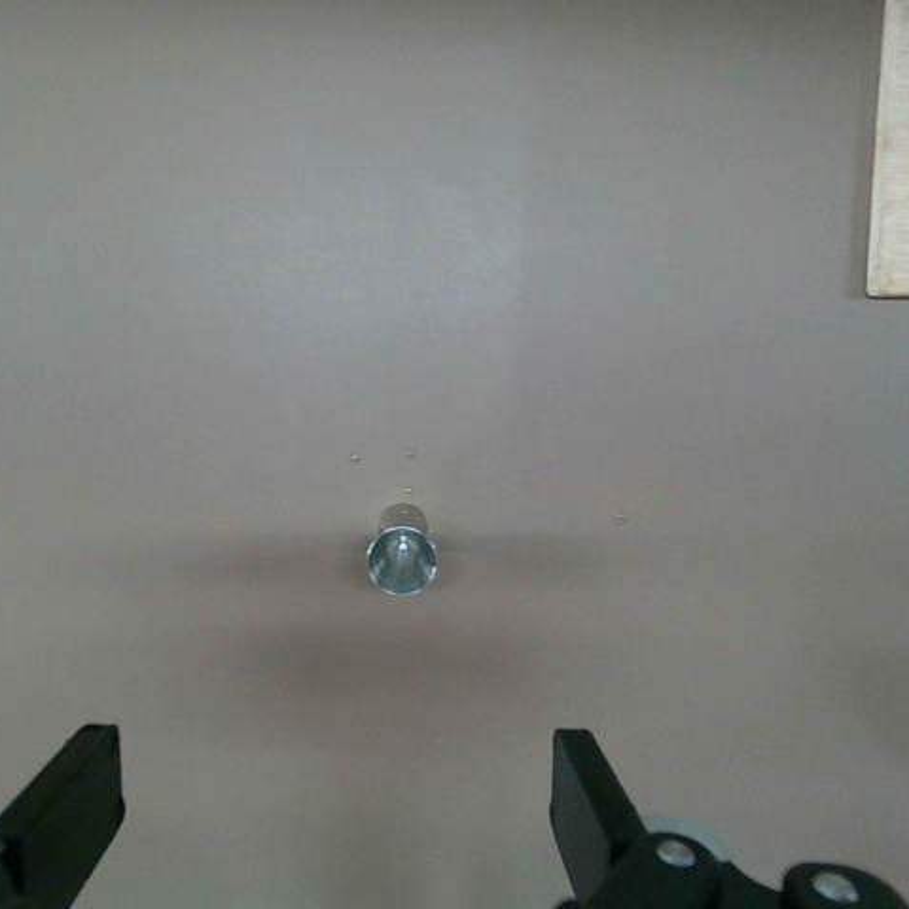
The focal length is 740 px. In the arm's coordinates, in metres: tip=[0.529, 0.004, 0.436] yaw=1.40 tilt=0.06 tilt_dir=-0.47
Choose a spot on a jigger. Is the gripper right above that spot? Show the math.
Jigger: at (404, 557)
Going straight down, the gripper lands at: (384, 461)
Gap right in the picture ≈ 0.015 m
Gap up in the picture ≈ -0.065 m
Picture right, in the arm's axes = (cos(yaw), sin(yaw)) = (cos(1.40), sin(1.40)) = (0.170, 0.985)
Picture up, in the arm's axes = (-sin(yaw), cos(yaw)) = (-0.985, 0.170)
Move = gap right · picture right + gap up · picture up = 0.015 · (0.170, 0.985) + (-0.065) · (-0.985, 0.170) = (0.067, 0.004) m
New position = tip + move = (0.529, 0.004) + (0.067, 0.004) = (0.596, 0.008) m
Length of the move = √(0.067² + 0.004²) = 0.067 m
Lined up (within 0.02 m)? 0.067 ≥ 0.02, so no
